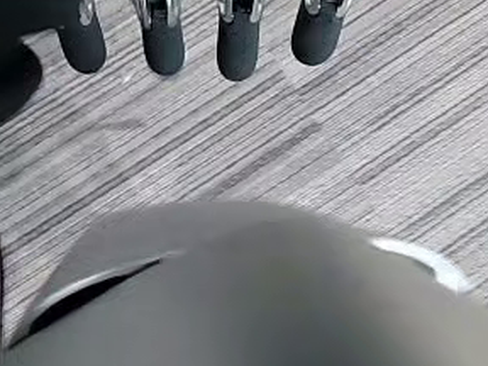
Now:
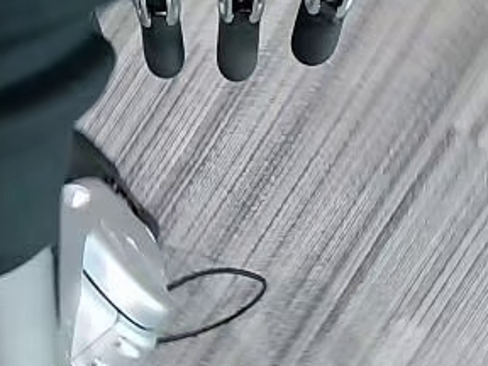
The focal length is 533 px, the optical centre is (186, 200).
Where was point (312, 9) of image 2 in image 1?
on the gripper
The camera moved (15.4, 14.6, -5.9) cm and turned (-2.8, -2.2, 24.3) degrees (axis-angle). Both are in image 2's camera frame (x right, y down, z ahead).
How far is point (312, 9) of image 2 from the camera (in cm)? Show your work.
Same point in image 1: it moves with the camera, so can't triangulate
Depth ≈ 15.8 cm
